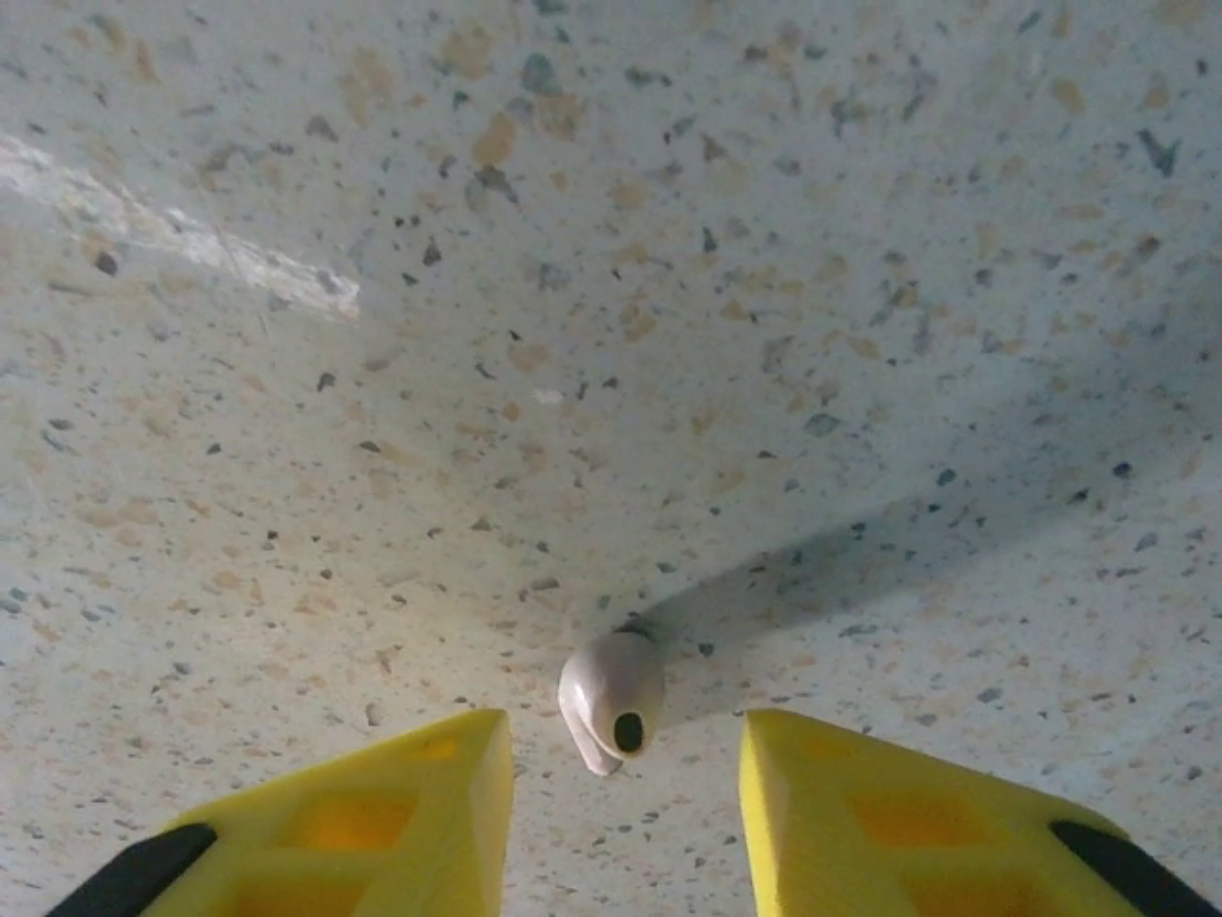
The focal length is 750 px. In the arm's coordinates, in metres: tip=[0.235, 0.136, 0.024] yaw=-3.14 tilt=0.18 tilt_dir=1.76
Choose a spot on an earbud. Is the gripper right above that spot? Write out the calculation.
Earbud: at (613, 682)
Where the gripper would land: (624, 725)
Error right in the image ≈ -0.001 m
Error up in the image ≈ 0.005 m
Image right, in the arm's axes = (cos(yaw), sin(yaw)) = (cos(-3.14), sin(-3.14)) = (-1.000, -0.002)
Image up, in the arm's axes = (-sin(yaw), cos(yaw)) = (0.002, -1.000)
Move = error right × image right + error up × image up = -0.001 × (-1.000, -0.002) + 0.005 × (0.002, -1.000) = (0.001, -0.005) m
Target = tip + move = (0.235, 0.136) + (0.001, -0.005) = (0.236, 0.131) m
Length of the move = √(0.001² + (-0.005)²) = 0.005 m
Lined up (within 0.02 m)? 0.005 < 0.02, so yes
